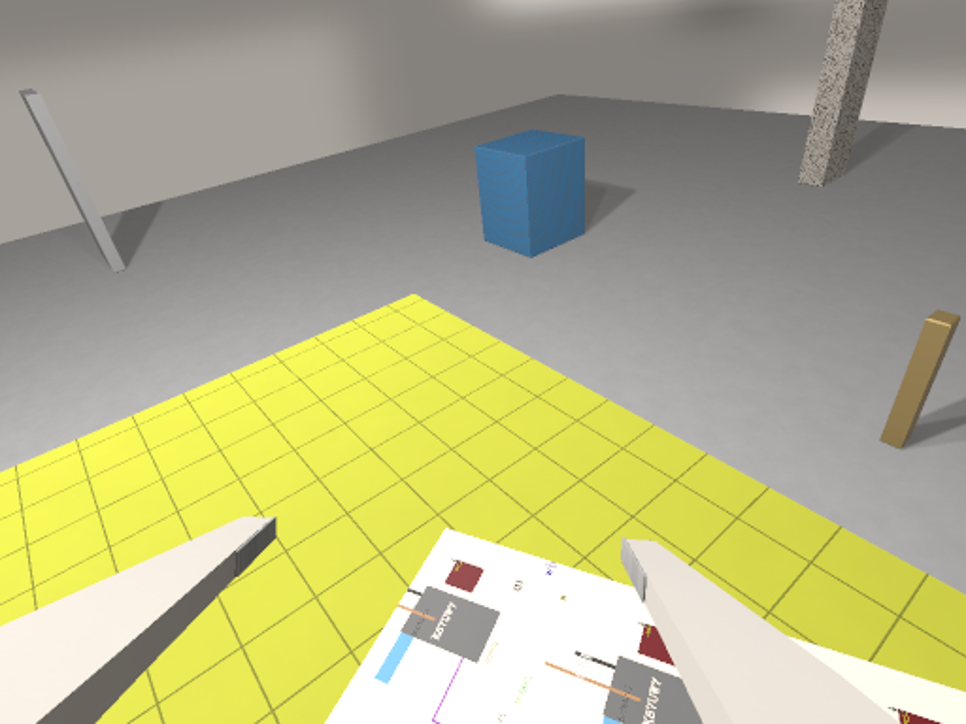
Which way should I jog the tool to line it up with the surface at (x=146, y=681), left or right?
Left.
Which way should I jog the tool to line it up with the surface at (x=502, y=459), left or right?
Right.
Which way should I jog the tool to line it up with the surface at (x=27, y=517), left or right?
Left.
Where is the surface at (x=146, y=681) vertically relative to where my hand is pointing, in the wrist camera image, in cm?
14.4 cm down.
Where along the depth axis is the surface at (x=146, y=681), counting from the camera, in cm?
31.1 cm.
